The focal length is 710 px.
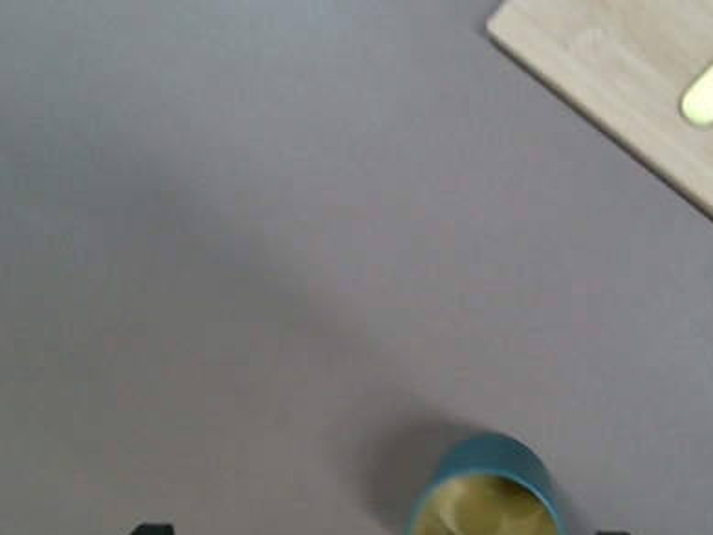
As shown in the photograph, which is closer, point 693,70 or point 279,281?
point 693,70

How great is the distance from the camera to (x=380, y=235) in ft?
1.508

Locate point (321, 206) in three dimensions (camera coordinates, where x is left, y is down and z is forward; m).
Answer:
(0.021, -0.039, 0.469)

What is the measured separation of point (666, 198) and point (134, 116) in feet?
1.151

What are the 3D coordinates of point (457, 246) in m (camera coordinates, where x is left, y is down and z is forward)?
(-0.064, -0.013, 0.448)

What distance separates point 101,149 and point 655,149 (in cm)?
36.1

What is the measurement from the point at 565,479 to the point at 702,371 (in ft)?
0.356

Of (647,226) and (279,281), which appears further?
(279,281)

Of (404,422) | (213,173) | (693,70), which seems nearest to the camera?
(693,70)

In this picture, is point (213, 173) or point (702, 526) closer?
point (702, 526)

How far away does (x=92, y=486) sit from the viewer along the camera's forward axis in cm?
50.3

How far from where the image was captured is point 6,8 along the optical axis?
0.520 m

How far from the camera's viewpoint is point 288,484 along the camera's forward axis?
1.549 feet

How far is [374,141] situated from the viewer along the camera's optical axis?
46.1 cm

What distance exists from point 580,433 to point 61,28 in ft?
1.438

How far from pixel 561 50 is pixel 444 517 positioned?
29.9cm

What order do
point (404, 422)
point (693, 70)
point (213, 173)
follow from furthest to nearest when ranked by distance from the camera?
point (213, 173) > point (404, 422) > point (693, 70)

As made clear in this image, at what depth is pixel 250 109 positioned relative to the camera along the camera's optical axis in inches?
18.90

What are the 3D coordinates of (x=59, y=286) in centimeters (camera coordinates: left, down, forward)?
(20.2, 1.4, 51.0)

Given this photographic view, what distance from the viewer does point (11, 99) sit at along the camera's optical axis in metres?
0.519

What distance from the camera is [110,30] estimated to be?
1.650 feet

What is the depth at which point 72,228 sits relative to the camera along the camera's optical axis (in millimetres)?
508

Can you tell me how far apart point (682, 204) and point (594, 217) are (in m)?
0.053
